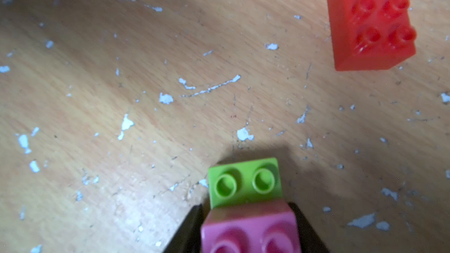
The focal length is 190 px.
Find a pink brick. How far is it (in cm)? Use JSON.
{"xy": [249, 233], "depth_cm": 6.7}
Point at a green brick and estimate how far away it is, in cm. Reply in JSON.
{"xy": [248, 182], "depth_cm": 8.2}
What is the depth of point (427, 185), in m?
0.10
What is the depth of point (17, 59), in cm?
11.6
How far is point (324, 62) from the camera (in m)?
0.11
